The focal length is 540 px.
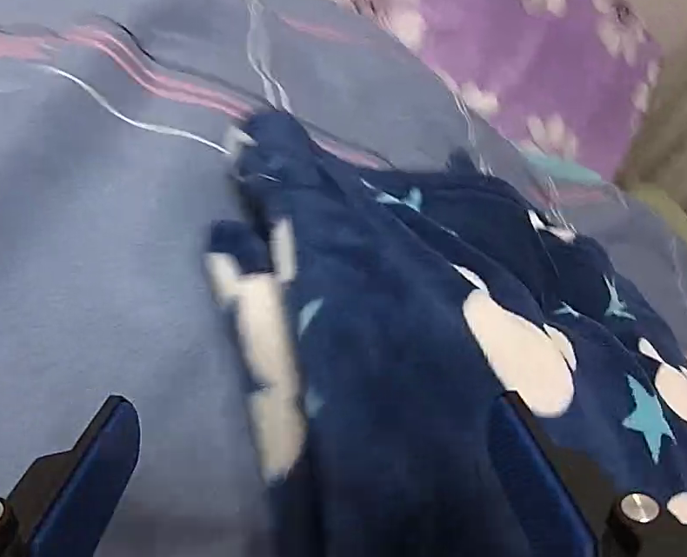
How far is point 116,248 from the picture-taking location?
0.580ft

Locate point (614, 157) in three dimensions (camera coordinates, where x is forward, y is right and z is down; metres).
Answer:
(1.314, 0.748, -0.324)

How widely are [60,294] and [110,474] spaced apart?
0.081 m

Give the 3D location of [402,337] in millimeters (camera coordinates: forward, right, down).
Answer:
(163, 18, 18)

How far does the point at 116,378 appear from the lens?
14.6 centimetres

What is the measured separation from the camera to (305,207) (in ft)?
0.661

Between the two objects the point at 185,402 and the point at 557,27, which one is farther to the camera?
the point at 557,27

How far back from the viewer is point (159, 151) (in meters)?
0.230

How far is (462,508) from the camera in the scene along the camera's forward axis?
0.426 ft

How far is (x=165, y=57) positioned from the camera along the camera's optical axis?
0.950 feet

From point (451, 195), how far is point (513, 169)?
1.785 ft

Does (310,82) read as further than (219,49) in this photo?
Yes

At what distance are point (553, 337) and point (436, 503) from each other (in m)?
0.123

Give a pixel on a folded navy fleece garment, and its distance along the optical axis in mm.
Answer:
[410,390], 152 mm

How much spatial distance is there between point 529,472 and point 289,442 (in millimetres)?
84

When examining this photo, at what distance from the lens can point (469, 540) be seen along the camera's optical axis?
12.6cm

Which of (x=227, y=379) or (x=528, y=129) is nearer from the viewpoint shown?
(x=227, y=379)

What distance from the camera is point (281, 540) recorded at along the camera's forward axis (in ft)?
0.460
